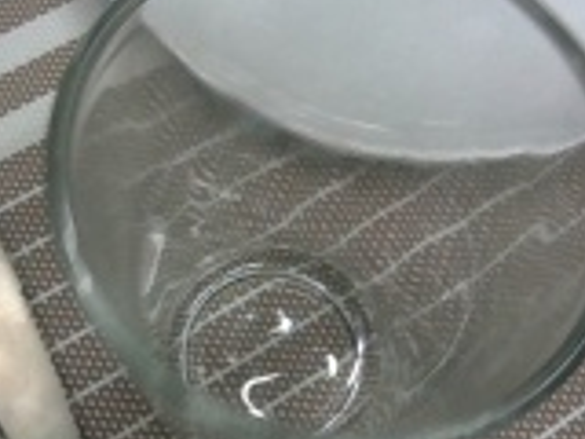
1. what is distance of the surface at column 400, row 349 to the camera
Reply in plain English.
The camera sees the surface at column 400, row 349 at a depth of 7.3 inches.
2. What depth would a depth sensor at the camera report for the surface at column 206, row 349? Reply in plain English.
From the viewpoint of this photo, the surface at column 206, row 349 is 7.3 inches away.
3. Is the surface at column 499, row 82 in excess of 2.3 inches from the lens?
yes
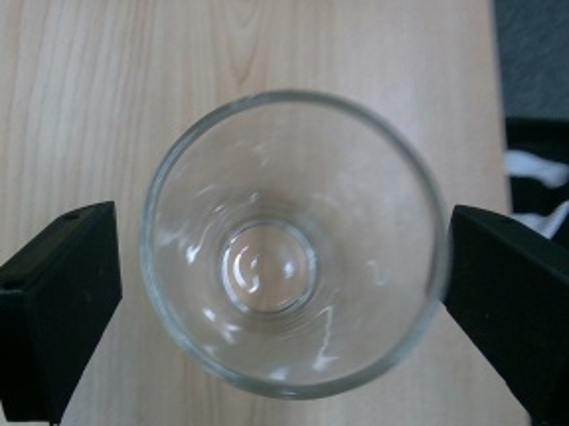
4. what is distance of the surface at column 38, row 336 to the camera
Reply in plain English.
The camera sees the surface at column 38, row 336 at a depth of 2.5 inches.
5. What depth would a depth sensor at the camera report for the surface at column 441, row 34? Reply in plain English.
From the viewpoint of this photo, the surface at column 441, row 34 is 8.9 inches away.
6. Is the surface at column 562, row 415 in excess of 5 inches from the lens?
no
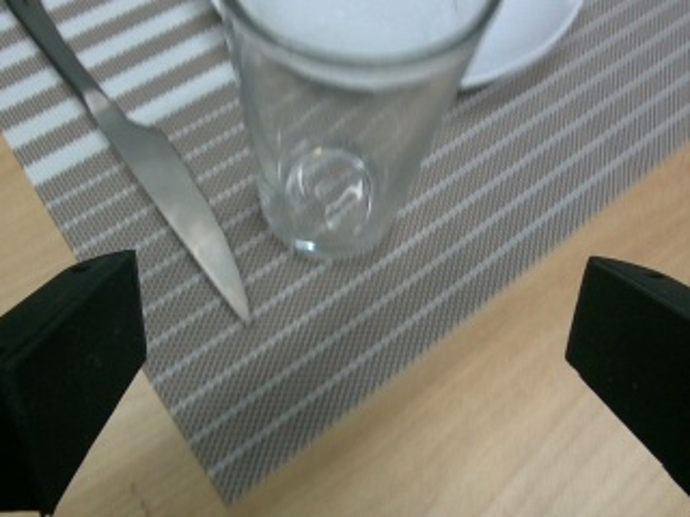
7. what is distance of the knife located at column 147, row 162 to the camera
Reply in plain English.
The camera sees the knife located at column 147, row 162 at a depth of 7.7 inches.
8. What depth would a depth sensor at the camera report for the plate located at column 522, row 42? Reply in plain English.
From the viewpoint of this photo, the plate located at column 522, row 42 is 8.8 inches away.
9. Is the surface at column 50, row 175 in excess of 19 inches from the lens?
no
